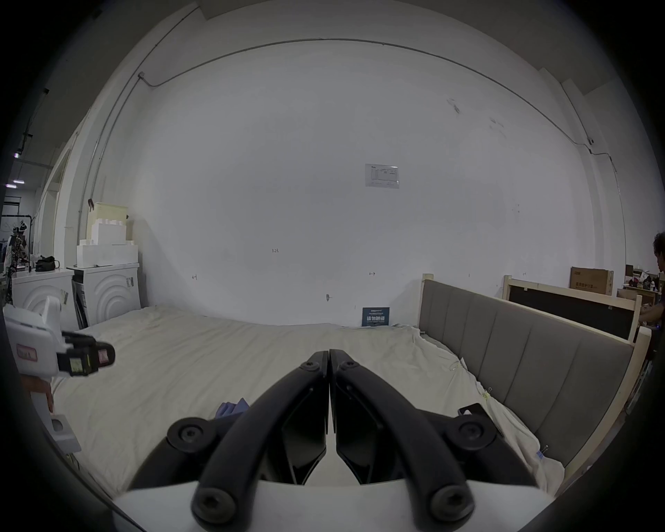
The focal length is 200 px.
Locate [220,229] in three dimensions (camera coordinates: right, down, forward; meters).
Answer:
(-0.764, -0.250, 1.187)

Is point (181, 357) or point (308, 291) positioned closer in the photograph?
point (181, 357)

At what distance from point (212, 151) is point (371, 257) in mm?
1427

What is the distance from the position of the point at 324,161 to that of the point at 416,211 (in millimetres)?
676

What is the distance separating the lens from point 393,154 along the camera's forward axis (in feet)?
3.761

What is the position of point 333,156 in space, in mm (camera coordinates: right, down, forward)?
(1, -716, 1153)

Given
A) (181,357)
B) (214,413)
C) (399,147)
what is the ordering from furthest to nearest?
(399,147)
(181,357)
(214,413)

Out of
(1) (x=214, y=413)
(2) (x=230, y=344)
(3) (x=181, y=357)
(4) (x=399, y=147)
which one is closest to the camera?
(1) (x=214, y=413)

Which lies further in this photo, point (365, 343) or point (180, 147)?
point (180, 147)

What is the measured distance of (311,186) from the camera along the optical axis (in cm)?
116.7

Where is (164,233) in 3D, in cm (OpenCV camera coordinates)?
(-135.4, -26.8, 118.9)

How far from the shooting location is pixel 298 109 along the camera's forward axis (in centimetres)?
113.1

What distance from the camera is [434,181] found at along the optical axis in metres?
1.154

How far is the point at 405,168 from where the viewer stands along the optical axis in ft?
3.781

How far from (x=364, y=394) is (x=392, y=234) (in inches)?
47.23

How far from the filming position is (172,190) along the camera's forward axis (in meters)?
1.168

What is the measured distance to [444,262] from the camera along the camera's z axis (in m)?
1.187

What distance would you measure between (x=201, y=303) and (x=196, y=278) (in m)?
0.190

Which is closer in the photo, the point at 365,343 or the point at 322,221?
the point at 365,343

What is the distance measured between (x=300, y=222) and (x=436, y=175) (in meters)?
0.983

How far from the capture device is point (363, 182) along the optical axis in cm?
116.3

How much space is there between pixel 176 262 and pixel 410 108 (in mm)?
2149

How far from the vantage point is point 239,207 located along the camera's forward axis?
3.866ft
